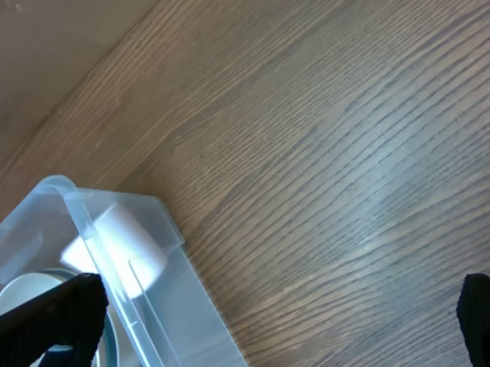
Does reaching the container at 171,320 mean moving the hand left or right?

Left, that's it.

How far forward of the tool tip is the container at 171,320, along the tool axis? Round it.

Close to 8in.

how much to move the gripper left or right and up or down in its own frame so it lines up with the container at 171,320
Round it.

Go 4in left and 10in down.

